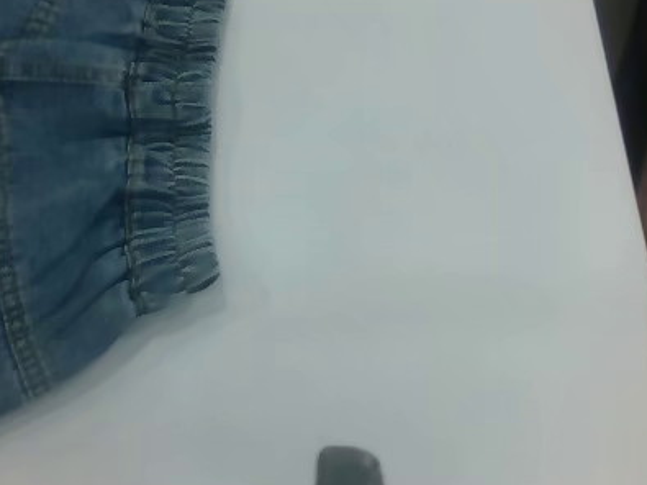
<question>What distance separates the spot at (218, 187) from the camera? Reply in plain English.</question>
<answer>From the viewpoint of this photo, the spot at (218, 187) is 51.4 cm away.</answer>
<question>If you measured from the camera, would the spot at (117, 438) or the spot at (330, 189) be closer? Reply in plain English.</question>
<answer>When the spot at (117, 438) and the spot at (330, 189) are compared by distance to the camera, the closer is the spot at (117, 438).</answer>
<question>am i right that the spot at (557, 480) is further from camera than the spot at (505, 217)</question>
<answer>No</answer>
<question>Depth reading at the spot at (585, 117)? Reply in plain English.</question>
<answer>The spot at (585, 117) has a depth from the camera of 55.1 cm.</answer>
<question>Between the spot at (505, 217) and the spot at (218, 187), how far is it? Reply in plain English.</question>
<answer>As the crow flies, the spot at (218, 187) to the spot at (505, 217) is 14.7 cm.</answer>
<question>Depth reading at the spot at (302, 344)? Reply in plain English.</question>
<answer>The depth of the spot at (302, 344) is 46.5 cm.</answer>
